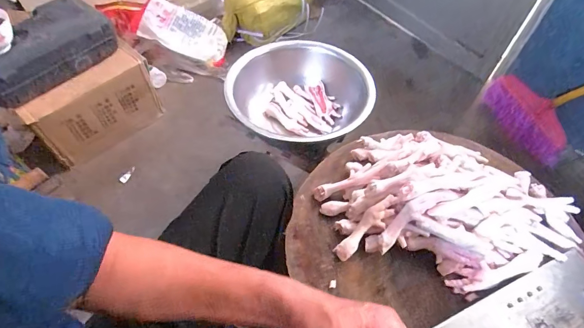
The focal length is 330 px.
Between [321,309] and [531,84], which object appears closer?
[321,309]

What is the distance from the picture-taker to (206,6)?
1.31 m

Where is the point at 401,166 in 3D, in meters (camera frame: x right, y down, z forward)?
(0.179, 0.004, 0.544)

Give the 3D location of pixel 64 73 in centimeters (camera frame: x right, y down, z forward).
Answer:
(-58.4, -23.2, 85.5)

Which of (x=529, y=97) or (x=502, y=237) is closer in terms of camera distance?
(x=502, y=237)

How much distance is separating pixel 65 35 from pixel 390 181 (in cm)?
84.1

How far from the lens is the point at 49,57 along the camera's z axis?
80.6 centimetres

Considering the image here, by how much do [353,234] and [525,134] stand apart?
2.874 feet

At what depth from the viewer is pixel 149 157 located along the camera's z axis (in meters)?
1.00

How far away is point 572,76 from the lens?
37.54 inches

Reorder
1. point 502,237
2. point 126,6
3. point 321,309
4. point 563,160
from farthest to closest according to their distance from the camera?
point 126,6 > point 563,160 > point 502,237 > point 321,309

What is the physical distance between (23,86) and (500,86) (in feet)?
4.55

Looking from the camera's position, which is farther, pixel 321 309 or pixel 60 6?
pixel 60 6

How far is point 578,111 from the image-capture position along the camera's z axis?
97.3cm

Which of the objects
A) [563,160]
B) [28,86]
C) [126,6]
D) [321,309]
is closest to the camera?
[321,309]

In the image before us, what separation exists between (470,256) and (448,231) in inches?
1.75

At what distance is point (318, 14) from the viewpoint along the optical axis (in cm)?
132.3

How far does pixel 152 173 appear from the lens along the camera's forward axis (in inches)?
38.92

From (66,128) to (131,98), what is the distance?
18.5 centimetres

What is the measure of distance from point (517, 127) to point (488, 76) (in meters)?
0.24

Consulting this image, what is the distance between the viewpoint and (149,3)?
108.6cm

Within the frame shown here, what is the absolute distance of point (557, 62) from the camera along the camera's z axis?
3.221 ft

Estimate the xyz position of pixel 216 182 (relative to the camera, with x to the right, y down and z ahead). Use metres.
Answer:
(-0.103, 0.025, 0.453)
